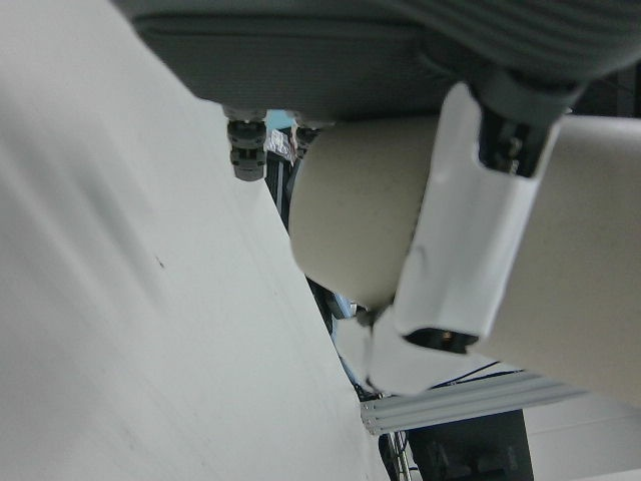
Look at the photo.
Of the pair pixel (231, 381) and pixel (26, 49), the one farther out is pixel (231, 381).
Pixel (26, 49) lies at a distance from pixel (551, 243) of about 25 cm.
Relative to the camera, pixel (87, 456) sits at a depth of 21 cm.
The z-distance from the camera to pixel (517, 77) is 8 cm.
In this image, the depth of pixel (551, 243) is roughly 11 cm.
